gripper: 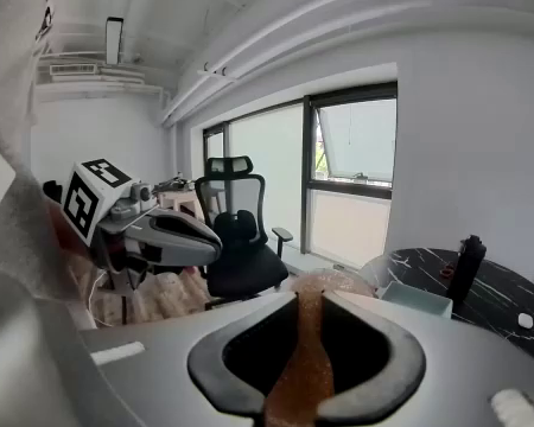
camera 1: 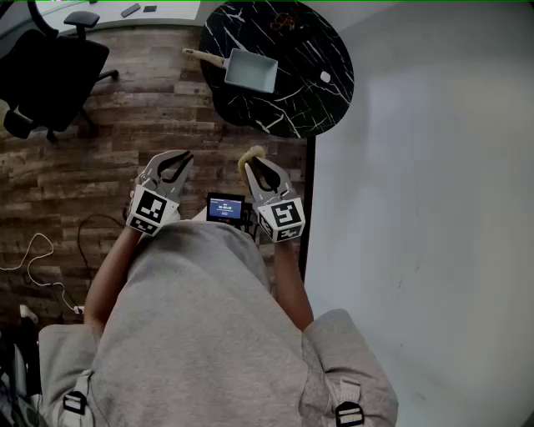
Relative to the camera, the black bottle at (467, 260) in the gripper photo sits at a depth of 12.1 inches.
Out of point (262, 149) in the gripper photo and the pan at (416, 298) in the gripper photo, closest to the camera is the pan at (416, 298) in the gripper photo.
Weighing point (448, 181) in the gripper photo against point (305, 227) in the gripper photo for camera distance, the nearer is point (448, 181) in the gripper photo.
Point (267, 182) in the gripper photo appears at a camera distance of 89.1 inches.
